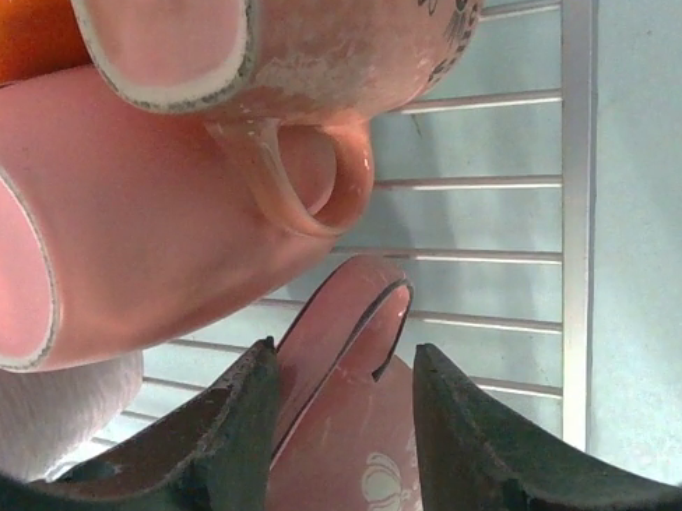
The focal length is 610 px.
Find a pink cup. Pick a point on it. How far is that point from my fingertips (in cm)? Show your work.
Where the fingertips would meet: at (345, 355), depth ≈ 14.9 cm
Pink cup: at (88, 236), depth ≈ 12.4 cm
Forward = object depth - fingertip depth = 12.4 - 14.9 = -2.5 cm
Right of the fingertips ≈ -5.3 cm
Down from the fingertips ≈ -2.7 cm
Distance = sqrt(forward^2 + right^2 + down^2) = sqrt((-2.5)^2 + (-5.3)^2 + (-2.7)^2) = 6.5 cm
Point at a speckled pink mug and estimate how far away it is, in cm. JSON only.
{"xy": [253, 38], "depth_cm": 10.0}
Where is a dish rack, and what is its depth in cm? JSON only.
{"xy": [480, 212], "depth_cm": 23.1}
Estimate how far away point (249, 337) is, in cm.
31.3
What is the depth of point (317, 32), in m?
0.11
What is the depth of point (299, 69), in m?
0.11
